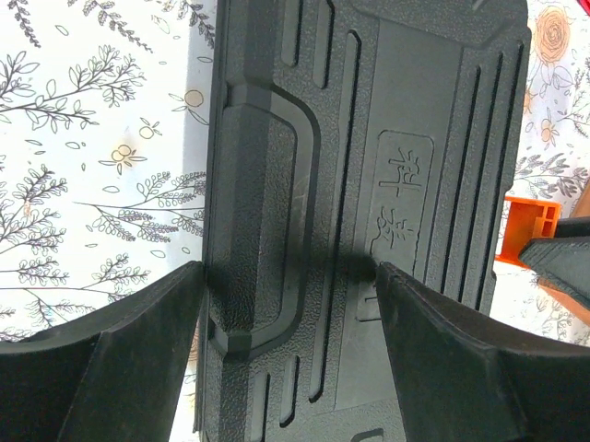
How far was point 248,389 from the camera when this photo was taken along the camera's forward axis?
0.429ft

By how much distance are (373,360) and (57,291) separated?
0.144 meters

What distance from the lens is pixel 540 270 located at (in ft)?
0.572

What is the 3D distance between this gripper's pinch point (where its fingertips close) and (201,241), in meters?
0.056

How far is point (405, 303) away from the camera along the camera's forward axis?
11.3 cm

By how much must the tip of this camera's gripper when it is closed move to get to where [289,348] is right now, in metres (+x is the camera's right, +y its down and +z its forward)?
(0.001, 0.028, -0.014)

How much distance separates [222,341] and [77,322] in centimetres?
5.4

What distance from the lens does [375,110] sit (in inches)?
5.32

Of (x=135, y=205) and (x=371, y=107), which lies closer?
(x=371, y=107)

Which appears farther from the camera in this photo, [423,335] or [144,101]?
[144,101]

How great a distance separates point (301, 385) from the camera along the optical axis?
0.141 meters

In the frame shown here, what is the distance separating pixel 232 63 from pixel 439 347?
10.6 centimetres

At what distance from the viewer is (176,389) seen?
0.388ft

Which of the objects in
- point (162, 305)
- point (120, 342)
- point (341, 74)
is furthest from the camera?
point (341, 74)

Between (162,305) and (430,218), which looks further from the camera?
(430,218)

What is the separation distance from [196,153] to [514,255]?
17.1 centimetres

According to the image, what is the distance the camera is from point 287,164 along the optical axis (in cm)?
12.3

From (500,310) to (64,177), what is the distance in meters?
0.310

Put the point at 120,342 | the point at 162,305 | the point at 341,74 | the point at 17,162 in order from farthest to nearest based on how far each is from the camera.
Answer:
the point at 17,162
the point at 341,74
the point at 162,305
the point at 120,342

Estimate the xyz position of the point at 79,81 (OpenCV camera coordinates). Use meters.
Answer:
(-0.092, -0.061, 0.150)

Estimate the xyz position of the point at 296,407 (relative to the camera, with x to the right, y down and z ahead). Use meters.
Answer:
(0.000, 0.072, 0.141)

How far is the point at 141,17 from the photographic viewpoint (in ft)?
0.509

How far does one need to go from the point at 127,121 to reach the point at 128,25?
4.1 cm

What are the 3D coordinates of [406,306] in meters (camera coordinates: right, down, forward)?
(0.034, 0.025, 0.112)

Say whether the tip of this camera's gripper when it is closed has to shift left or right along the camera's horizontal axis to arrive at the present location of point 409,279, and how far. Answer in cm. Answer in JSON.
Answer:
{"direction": "right", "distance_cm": 4.2}

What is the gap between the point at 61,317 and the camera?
16.2cm

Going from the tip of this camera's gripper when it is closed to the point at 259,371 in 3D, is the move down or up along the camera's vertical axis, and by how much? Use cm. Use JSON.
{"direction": "down", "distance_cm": 3.5}
